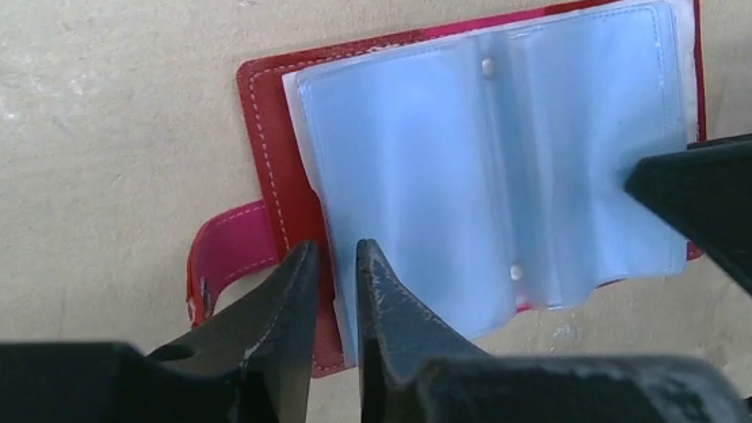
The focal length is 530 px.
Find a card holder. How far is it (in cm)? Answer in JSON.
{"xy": [481, 151], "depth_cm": 16.8}
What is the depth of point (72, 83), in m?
0.145
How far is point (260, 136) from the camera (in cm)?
15.7
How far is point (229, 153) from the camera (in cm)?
15.9
